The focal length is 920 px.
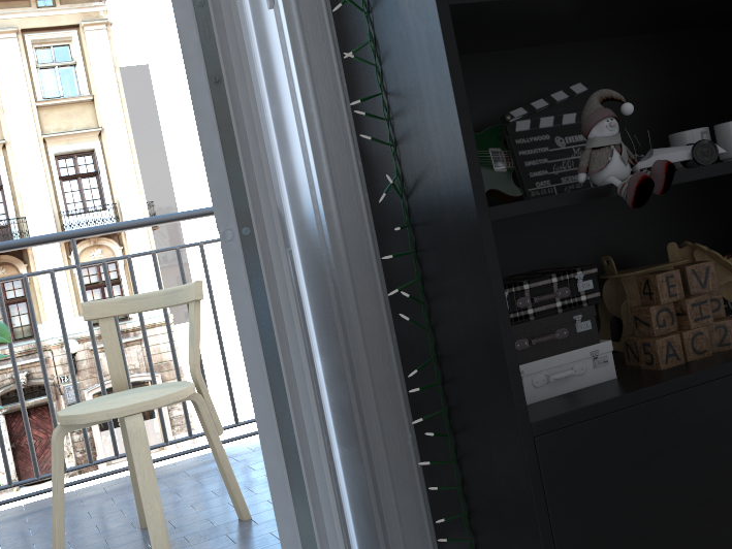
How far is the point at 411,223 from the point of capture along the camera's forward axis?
1.43m

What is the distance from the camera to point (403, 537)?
1.58 meters

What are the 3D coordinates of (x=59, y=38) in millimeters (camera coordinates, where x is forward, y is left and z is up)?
(23021, 7758, 5969)

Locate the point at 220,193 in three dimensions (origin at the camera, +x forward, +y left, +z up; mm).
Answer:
(1101, 175, 98)

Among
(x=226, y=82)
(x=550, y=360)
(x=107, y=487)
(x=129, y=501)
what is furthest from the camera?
(x=107, y=487)

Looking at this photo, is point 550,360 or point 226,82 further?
point 550,360

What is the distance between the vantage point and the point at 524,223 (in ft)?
5.49

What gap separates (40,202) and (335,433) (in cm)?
2249

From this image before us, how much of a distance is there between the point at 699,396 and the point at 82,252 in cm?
2296

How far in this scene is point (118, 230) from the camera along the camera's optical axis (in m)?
3.59

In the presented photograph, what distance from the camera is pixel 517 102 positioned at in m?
1.68

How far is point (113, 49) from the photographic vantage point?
23.5 m

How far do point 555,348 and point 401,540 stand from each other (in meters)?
0.44

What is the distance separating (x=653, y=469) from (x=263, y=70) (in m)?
0.94

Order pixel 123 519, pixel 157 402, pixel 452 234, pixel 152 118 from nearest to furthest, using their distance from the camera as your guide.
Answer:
pixel 452 234
pixel 157 402
pixel 123 519
pixel 152 118

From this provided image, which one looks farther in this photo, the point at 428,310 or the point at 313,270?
the point at 313,270

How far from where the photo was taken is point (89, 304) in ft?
9.04

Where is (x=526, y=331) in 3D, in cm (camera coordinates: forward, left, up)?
(139, -24, -9)

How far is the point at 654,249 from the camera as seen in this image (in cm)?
179

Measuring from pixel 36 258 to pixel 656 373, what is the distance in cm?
2274

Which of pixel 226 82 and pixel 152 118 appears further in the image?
pixel 152 118

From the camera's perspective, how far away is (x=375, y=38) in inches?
56.0

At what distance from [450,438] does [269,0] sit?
72 centimetres
